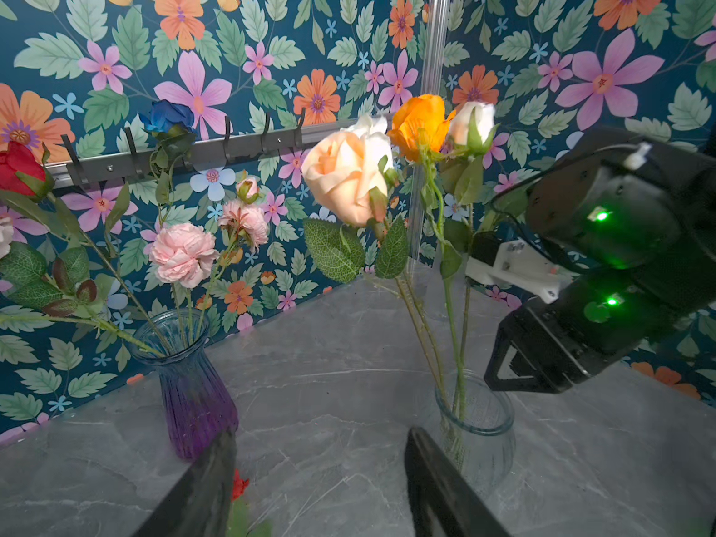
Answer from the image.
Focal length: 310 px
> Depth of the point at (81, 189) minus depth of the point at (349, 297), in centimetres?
-39.0 centimeters
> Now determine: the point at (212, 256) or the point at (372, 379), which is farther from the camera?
The point at (372, 379)
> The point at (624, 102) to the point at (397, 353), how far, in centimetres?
58.9 centimeters
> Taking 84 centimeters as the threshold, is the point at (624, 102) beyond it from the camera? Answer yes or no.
No
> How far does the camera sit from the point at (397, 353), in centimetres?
66.3 centimeters
